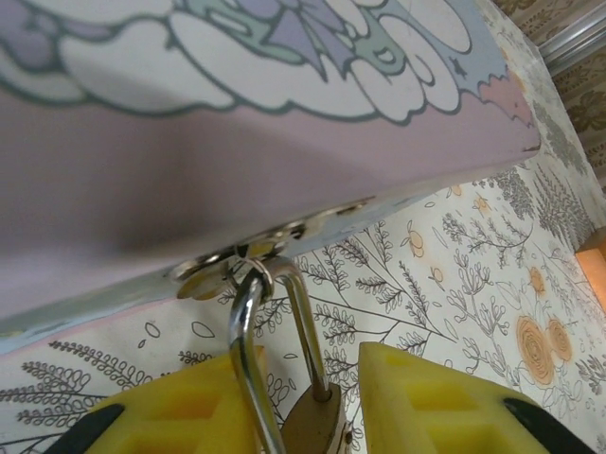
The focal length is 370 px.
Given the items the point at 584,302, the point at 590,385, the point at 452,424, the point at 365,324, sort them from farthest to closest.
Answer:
the point at 584,302 → the point at 590,385 → the point at 365,324 → the point at 452,424

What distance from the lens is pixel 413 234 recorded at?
178 millimetres

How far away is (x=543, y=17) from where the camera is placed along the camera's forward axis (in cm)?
55.4

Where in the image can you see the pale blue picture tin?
(237, 122)

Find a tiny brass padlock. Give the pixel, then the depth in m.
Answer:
(317, 421), 0.094 m

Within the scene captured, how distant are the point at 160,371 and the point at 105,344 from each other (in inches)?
0.57

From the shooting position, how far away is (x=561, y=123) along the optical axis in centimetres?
48.3

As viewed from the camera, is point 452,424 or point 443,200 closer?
point 452,424

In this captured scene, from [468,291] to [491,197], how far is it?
3.73 inches

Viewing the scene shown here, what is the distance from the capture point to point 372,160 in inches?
1.91

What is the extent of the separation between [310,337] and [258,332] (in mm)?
28

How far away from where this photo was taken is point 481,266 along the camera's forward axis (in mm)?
208

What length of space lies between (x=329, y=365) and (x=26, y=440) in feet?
0.260

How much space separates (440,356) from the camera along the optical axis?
15.8 centimetres

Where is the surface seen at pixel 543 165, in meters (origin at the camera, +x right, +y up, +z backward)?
(0.232, 0.060, -0.358)

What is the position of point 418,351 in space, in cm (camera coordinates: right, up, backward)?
(4.6, -5.1, -15.0)

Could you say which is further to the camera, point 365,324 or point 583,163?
point 583,163

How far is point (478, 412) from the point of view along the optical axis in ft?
0.197

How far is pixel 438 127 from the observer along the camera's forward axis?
62 millimetres
